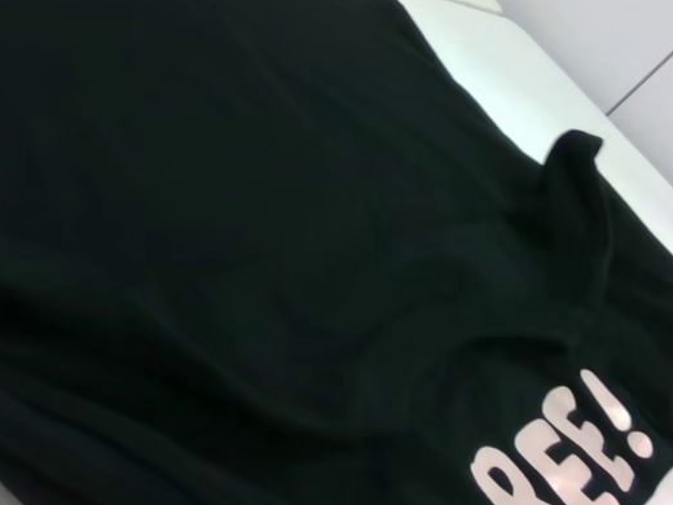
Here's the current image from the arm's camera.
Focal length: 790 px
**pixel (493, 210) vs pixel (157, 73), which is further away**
pixel (493, 210)

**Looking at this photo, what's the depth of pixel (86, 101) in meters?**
0.320

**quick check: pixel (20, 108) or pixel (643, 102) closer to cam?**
pixel (20, 108)

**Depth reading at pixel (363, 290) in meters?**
0.346

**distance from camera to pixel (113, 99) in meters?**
0.333

